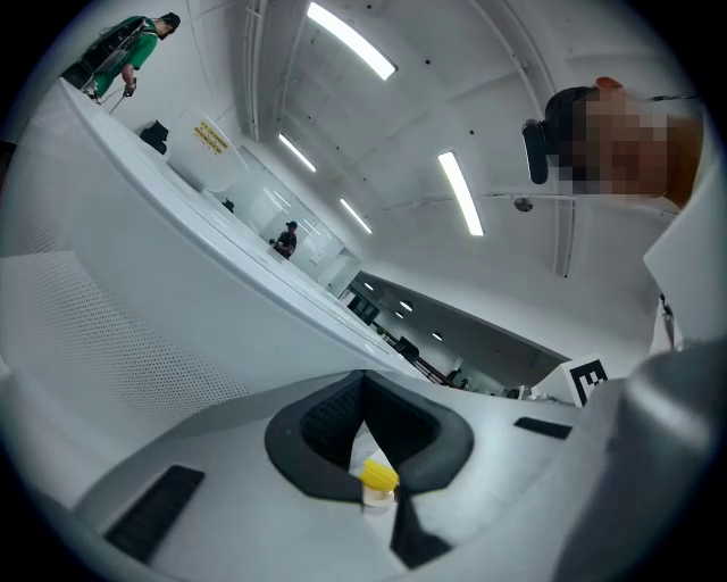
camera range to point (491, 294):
2697 mm
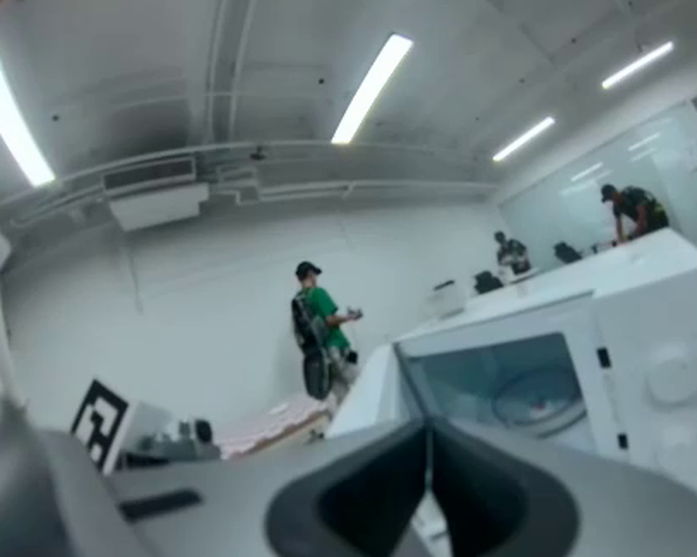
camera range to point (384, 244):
3858 mm
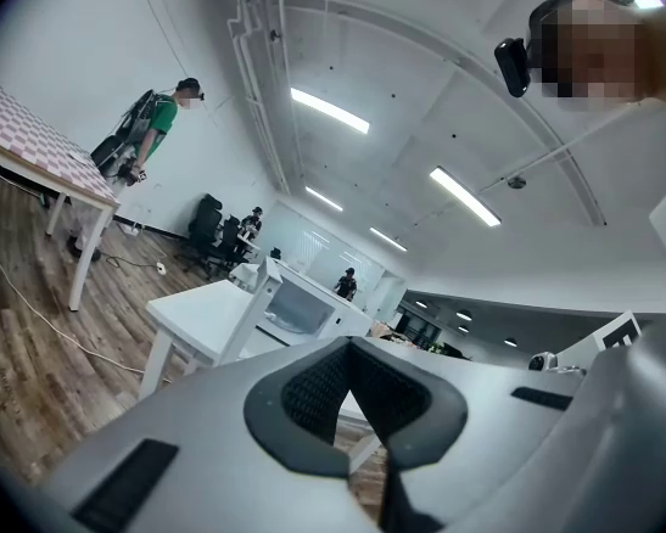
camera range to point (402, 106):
2023 mm
